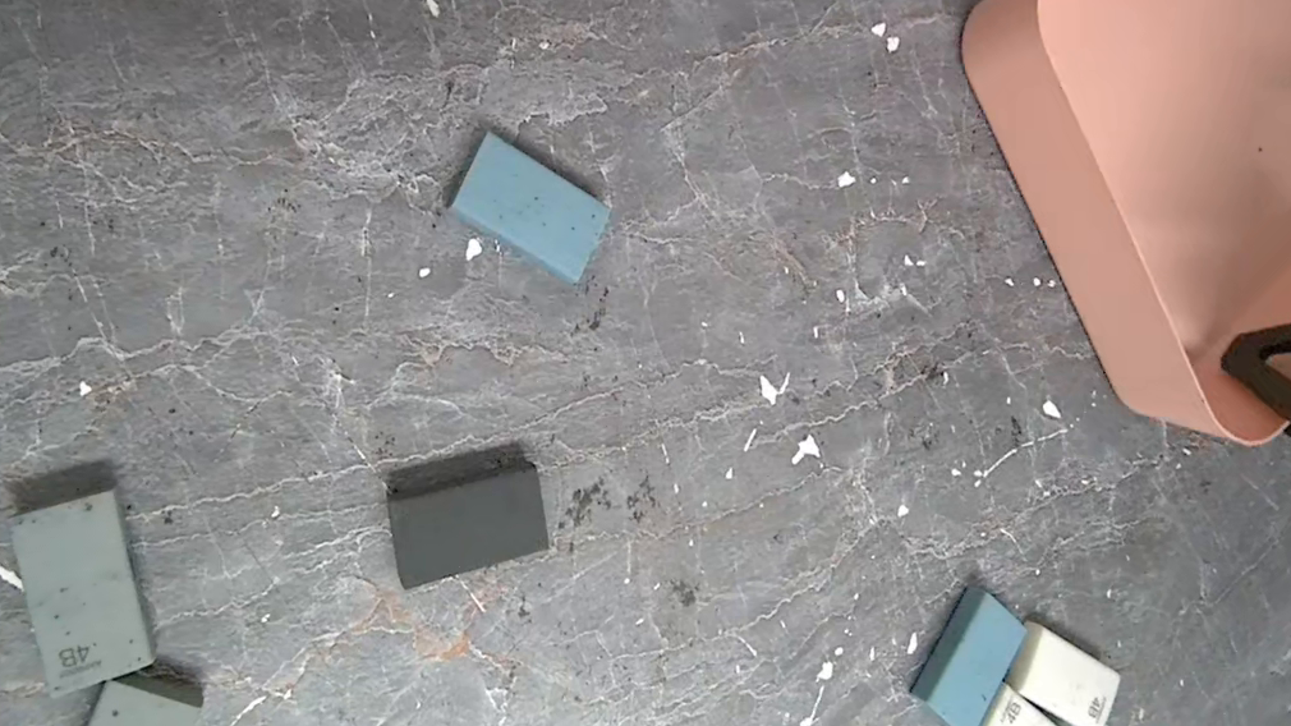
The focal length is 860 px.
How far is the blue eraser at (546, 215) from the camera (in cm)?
25.0
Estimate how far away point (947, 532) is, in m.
0.308
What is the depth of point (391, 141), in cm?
25.0
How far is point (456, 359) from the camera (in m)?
0.255
